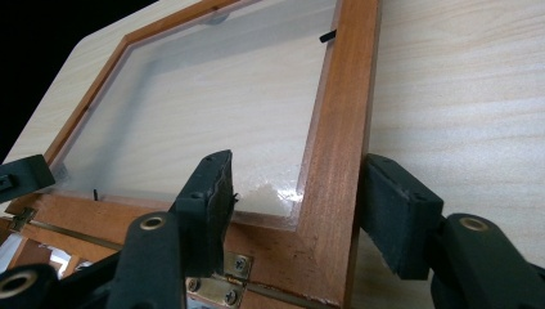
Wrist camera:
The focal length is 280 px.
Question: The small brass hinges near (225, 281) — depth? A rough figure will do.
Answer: 79 mm

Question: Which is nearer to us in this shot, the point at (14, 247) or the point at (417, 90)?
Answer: The point at (417, 90)

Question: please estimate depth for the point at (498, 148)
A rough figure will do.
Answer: 113 mm

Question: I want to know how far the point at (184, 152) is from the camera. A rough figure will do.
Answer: 208 mm

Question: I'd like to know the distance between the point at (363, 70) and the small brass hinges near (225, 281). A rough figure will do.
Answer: 84 mm

